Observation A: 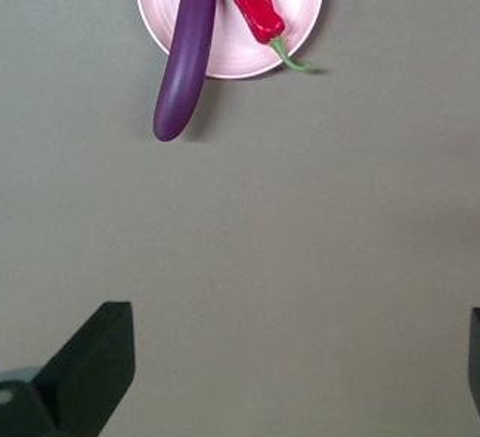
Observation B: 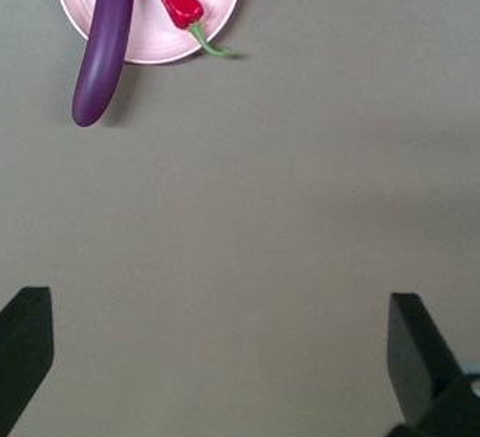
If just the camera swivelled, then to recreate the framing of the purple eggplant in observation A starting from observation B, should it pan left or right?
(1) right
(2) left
2
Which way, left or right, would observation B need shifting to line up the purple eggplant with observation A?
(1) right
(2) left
1
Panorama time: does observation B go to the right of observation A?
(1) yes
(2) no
1
